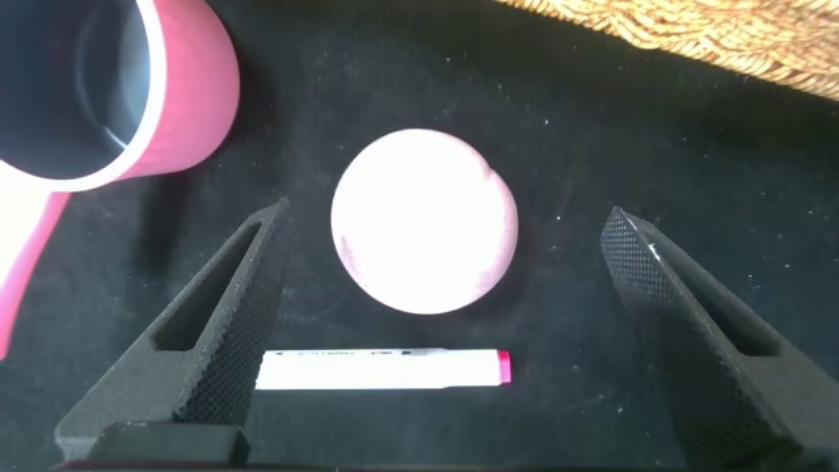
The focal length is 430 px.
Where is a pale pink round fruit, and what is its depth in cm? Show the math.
Pixel: (424, 205)
Edge pixels: (361, 153), (484, 293)
Apparent span = sqrt((484 - 361)^2 + (293 - 153)^2) = 186 px
Real span: about 6.5 cm
Distance from the camera = focal length * real span / apparent span = 430 * 6.5 / 186 = 15.0 cm
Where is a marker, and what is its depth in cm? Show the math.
Pixel: (357, 369)
Edge pixels: (383, 349), (383, 388)
Apparent span = 388 - 349 = 39 px
Real span: about 1.7 cm
Distance from the camera = focal length * real span / apparent span = 430 * 1.7 / 39 = 18.7 cm
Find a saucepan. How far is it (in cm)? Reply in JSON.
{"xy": [121, 70], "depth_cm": 18.6}
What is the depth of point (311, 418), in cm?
21.3
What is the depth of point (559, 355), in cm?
18.8
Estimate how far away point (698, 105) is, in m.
0.16
